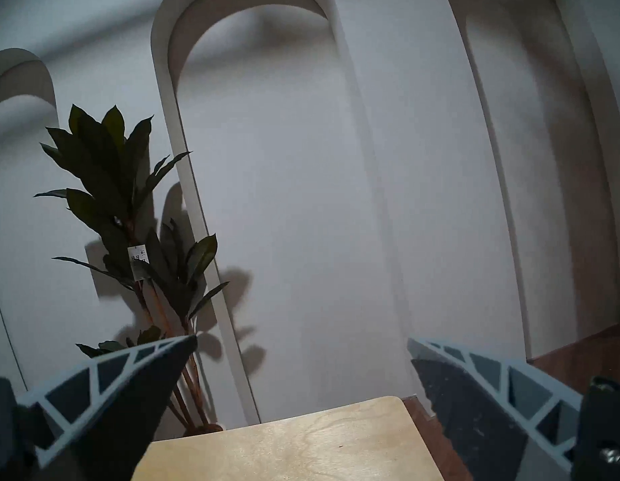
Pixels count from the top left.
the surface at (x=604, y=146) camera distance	1.481 metres
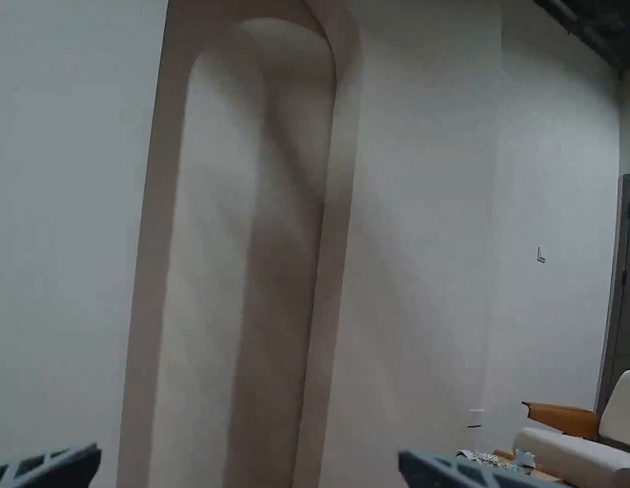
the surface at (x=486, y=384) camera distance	2.656 metres
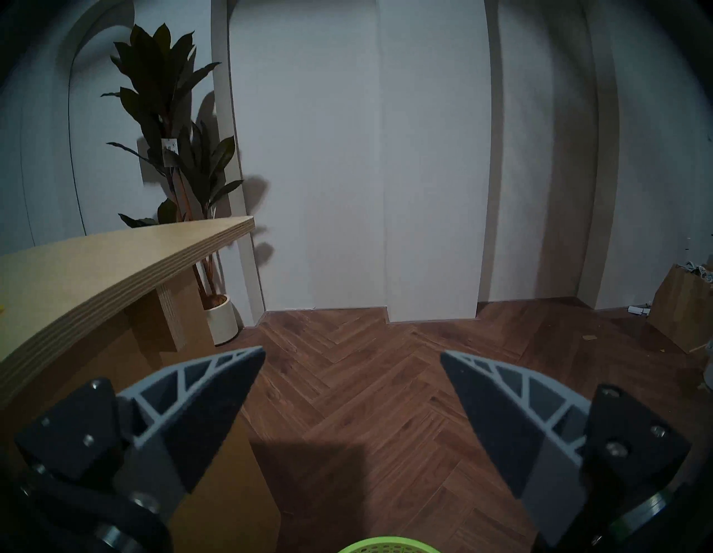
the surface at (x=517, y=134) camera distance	1.341 metres
